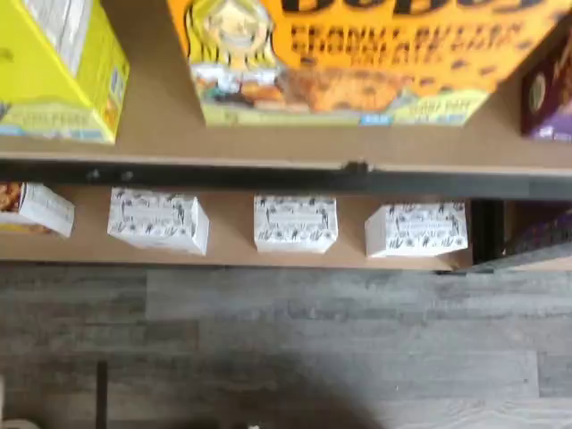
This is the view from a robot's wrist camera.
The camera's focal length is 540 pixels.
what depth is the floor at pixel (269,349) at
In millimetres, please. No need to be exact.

around 1005 mm

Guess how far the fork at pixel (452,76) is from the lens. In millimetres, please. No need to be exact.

I don't see a fork.

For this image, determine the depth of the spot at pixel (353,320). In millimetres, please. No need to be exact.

around 1018 mm

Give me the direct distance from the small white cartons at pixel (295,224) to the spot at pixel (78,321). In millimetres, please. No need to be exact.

around 488 mm

